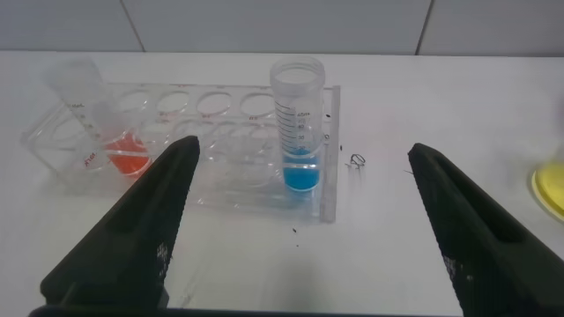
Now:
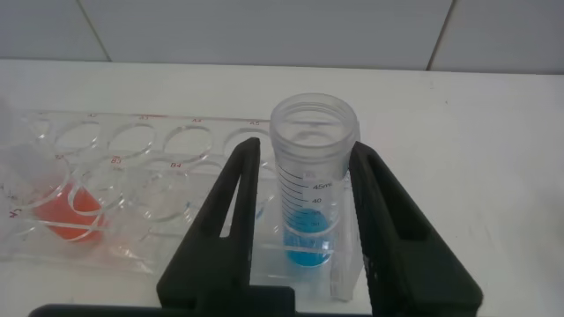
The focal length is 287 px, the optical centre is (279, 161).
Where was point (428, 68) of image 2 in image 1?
[417, 52]
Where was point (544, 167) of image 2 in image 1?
[503, 130]
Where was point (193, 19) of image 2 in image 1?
[213, 13]
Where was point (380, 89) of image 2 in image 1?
[372, 70]
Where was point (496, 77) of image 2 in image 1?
[476, 58]
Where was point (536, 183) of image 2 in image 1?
[494, 142]
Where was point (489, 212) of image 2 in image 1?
hidden
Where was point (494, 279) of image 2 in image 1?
hidden
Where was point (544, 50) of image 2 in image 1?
[517, 34]
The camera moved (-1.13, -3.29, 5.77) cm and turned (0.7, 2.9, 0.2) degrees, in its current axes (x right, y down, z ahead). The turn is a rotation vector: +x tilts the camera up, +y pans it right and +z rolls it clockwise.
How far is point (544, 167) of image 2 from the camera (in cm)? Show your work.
In image 1: (503, 130)
Lens distortion: small
With the camera's turn undone = (503, 130) rotated by (-0.7, -2.9, -0.2) degrees = (480, 134)
Parallax in x = 480 - 544 = -64 px
Pixels from centre = 480 - 279 = 201 px
Depth = (focal length * move right - pixels from centre * move ahead) / parallax = (287 * (-1.13) - 201 * 5.77) / (-64) = (-324.31 - 1159.77) / (-64) = -1484.08 / (-64) = 23.2 cm
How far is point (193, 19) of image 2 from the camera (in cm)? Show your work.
In image 1: (213, 13)
Lens distortion: small
With the camera's turn undone = (213, 13) rotated by (-0.7, -2.9, -0.2) degrees = (197, 16)
Parallax in x = 197 - 193 = 4 px, too small to triangulate
Estimated depth ≈ 31.9 cm
